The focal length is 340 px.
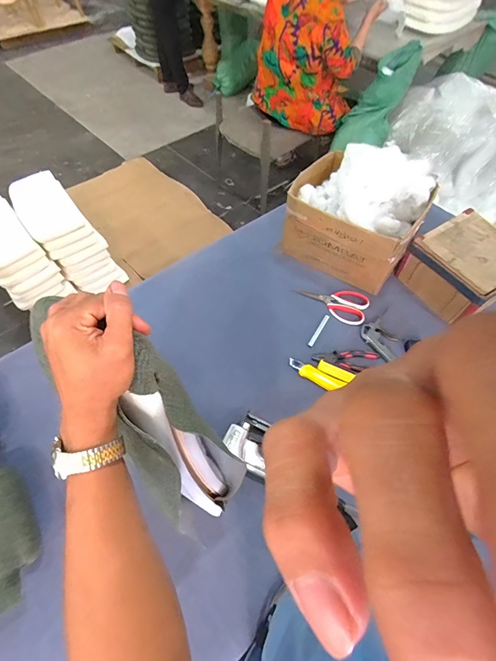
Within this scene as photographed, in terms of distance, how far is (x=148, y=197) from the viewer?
2.167 m

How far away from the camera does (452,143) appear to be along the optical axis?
161.5 cm

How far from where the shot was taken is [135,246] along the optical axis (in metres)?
1.988

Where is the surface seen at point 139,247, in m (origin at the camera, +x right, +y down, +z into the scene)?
(-0.636, -0.487, 1.992)

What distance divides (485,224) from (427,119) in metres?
1.326

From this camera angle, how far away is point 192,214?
2.083m

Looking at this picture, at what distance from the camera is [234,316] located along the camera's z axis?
86.2 cm

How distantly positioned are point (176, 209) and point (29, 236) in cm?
92.4

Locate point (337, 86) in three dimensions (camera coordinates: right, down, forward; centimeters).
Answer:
(50.1, -136.2, 189.1)

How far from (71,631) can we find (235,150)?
2334 mm

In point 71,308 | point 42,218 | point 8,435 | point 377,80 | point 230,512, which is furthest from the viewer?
point 377,80

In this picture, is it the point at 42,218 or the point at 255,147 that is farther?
the point at 255,147

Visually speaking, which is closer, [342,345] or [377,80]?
[342,345]

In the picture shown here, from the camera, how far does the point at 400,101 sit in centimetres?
186.7

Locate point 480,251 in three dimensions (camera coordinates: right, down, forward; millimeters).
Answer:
(540, -185, 788)

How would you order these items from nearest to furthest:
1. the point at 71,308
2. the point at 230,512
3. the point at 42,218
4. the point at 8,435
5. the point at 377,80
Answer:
the point at 71,308, the point at 230,512, the point at 8,435, the point at 42,218, the point at 377,80

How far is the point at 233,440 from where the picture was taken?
0.663 meters

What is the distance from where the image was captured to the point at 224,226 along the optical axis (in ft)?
6.617

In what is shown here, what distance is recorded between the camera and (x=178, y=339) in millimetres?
859

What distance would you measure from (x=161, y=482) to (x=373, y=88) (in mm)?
2208

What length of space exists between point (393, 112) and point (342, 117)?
27.5cm

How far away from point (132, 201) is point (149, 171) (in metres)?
0.308
